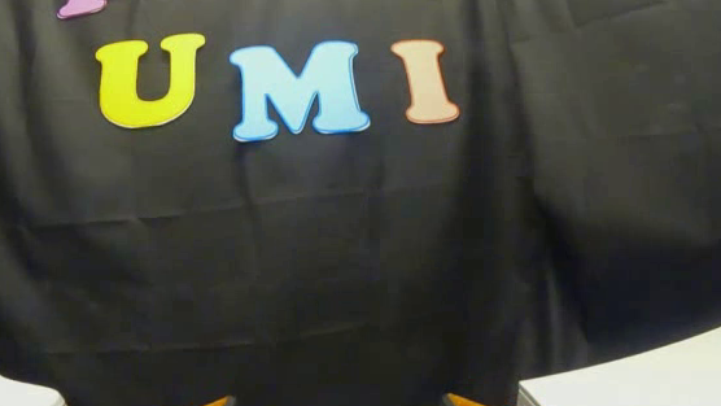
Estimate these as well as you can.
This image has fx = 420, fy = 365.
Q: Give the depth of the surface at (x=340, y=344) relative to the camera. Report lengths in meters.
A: ~1.077 meters
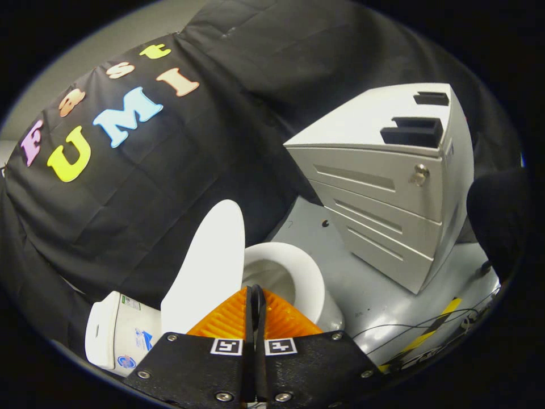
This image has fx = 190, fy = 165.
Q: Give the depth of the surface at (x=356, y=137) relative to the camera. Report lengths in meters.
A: ~0.269 meters
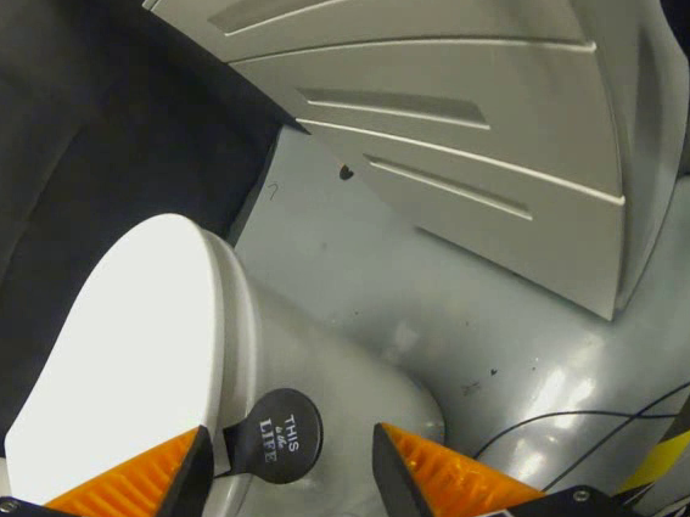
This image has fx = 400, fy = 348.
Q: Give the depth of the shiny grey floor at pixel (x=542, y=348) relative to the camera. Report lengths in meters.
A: ~0.457 meters
